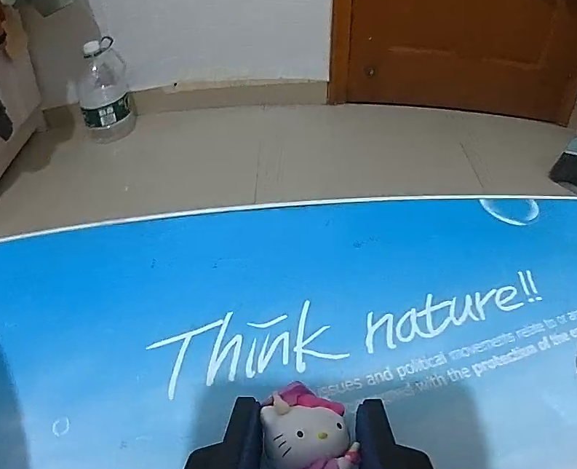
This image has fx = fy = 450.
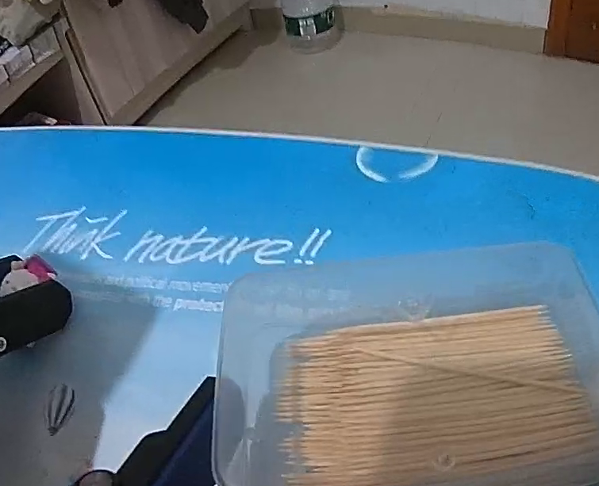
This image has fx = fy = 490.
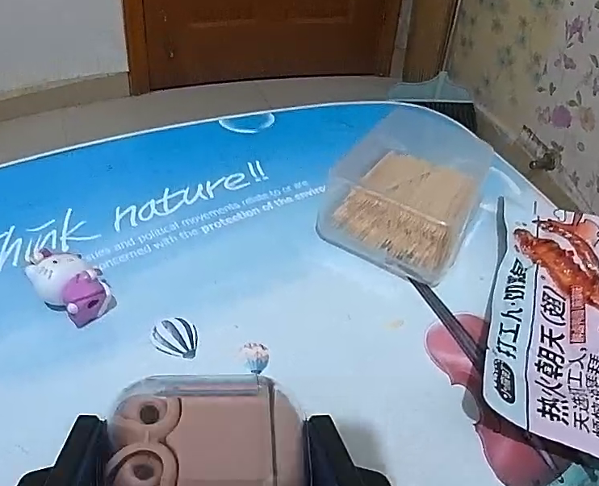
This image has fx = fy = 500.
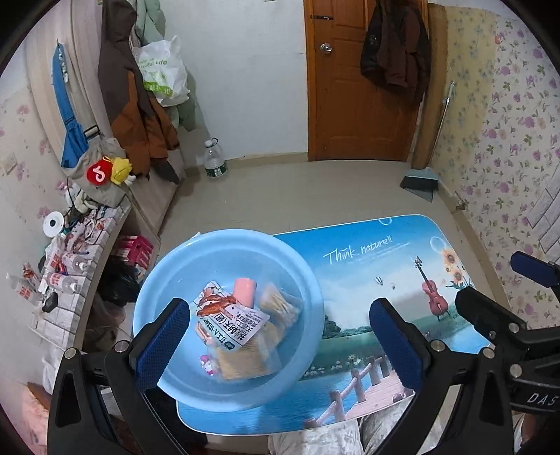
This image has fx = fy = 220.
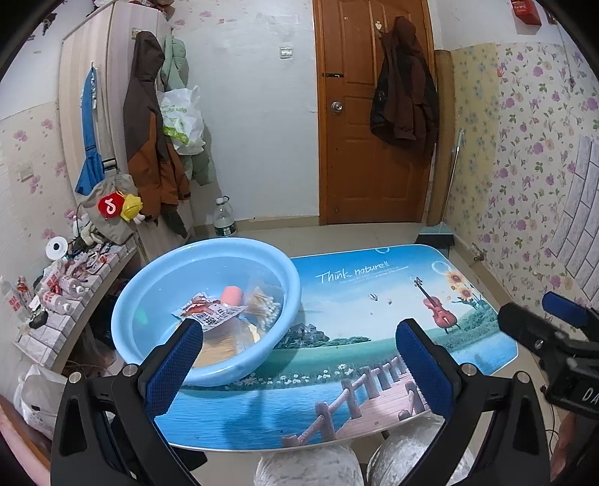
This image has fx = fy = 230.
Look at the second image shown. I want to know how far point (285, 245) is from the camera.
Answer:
Its depth is about 178mm.
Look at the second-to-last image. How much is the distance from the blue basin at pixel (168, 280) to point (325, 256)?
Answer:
Roughly 284mm.
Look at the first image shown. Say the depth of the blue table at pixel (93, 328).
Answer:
Depth: 158mm.
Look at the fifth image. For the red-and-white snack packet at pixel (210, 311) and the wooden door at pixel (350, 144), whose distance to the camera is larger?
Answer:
The wooden door is farther.
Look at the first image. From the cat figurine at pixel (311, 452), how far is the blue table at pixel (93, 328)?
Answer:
Somewhere around 100mm.
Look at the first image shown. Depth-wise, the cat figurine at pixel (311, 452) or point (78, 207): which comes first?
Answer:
The cat figurine at pixel (311, 452) is nearer.
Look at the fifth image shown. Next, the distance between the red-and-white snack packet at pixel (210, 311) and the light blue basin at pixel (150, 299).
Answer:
It comes to 107mm.
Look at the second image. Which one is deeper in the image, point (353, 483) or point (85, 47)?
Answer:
I think point (85, 47).
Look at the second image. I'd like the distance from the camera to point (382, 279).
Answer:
I'd say 122mm.
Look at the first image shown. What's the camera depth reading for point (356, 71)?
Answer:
Around 1379mm.
